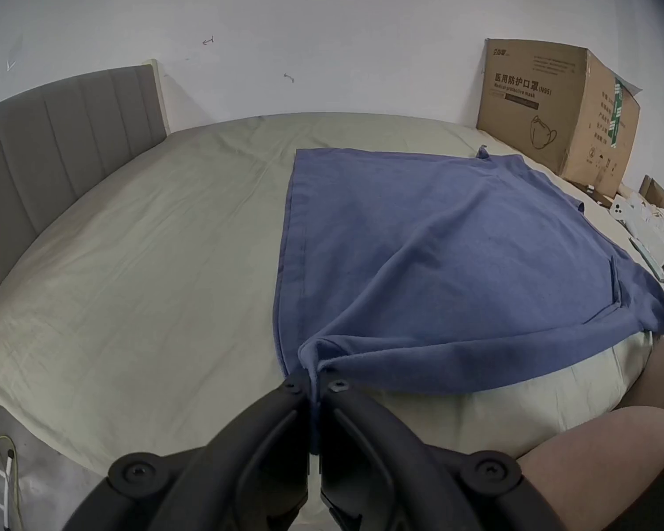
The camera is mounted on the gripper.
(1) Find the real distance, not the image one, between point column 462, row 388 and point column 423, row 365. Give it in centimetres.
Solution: 3.7
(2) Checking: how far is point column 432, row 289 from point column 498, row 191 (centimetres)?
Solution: 29.2
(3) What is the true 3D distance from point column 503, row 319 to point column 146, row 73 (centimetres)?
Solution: 127.5
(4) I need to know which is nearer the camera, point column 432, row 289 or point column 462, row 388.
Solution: point column 462, row 388
